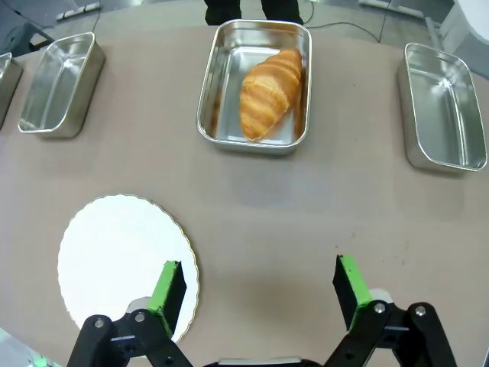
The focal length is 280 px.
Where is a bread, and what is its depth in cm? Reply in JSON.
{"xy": [272, 82], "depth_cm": 31.6}
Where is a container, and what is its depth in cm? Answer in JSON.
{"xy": [444, 130], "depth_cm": 33.3}
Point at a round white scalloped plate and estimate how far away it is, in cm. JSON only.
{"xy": [119, 241], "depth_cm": 33.8}
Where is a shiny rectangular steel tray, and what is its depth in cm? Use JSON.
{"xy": [72, 61], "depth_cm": 40.7}
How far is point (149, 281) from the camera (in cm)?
32.6
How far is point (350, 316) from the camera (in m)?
0.101
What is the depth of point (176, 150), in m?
0.363
